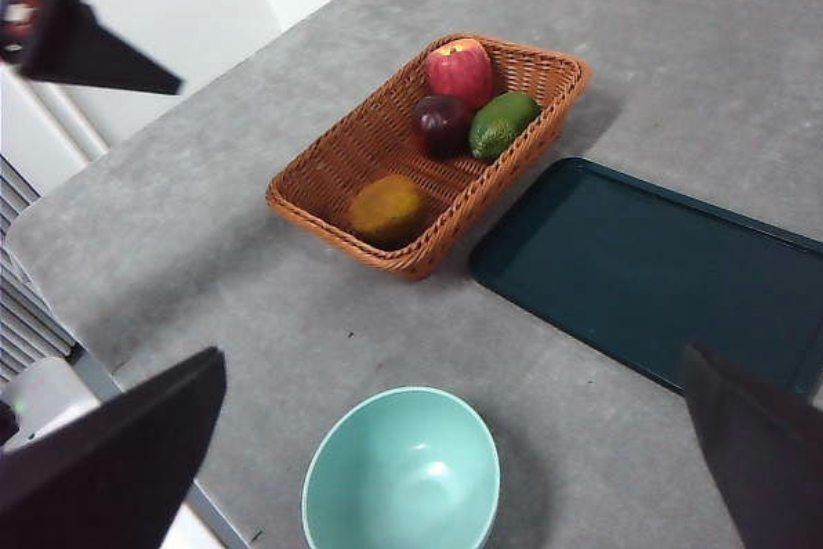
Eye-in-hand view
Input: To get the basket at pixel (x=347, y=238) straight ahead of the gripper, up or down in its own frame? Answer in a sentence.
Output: For pointing at the basket at pixel (x=347, y=238), the required vertical shift in the gripper's frame is down.
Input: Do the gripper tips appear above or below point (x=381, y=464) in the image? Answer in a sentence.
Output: In the image, the gripper tips are above point (x=381, y=464).
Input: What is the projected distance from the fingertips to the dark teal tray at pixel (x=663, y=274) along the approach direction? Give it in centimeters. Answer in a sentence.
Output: Moving straight along its axis, the tool tip reaches the level of the dark teal tray at pixel (x=663, y=274) after 33.1 cm.
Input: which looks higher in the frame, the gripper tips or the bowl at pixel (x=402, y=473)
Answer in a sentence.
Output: In the frame, the gripper tips appear higher than the bowl at pixel (x=402, y=473).
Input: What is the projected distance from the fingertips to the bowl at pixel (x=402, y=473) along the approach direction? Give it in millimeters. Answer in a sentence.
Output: For the fingertips to be even with the bowl at pixel (x=402, y=473), the arm must advance 222 mm.
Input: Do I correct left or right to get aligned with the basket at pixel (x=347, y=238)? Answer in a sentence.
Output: To center on the basket at pixel (x=347, y=238), the arm must translate left.
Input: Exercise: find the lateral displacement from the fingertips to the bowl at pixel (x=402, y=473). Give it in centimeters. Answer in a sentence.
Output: The off-center distance of the bowl at pixel (x=402, y=473) from the gripper centerline is 3.4 cm left.
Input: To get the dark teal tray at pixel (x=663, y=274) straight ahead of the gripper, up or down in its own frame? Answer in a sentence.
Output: To aim directly at the dark teal tray at pixel (x=663, y=274), the end effector must shift, in its own frame, down.
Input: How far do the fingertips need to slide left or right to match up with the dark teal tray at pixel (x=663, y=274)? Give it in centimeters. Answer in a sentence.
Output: Taken left-right from the claw, the dark teal tray at pixel (x=663, y=274) is located 16.3 cm right.
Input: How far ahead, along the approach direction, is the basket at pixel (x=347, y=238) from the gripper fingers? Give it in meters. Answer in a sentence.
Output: The gripper's remaining advance to be level with the basket at pixel (x=347, y=238) is 0.360 m.
